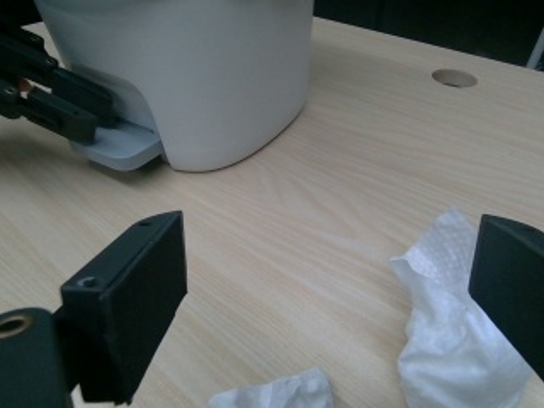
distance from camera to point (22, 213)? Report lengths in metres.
0.260 m
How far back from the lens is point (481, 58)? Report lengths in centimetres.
44.2 cm
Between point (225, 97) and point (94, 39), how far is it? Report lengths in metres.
0.084 m
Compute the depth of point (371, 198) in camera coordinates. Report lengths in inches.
10.2 in
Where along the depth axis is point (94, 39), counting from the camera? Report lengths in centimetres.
22.7 cm
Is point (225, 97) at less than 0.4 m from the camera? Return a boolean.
True
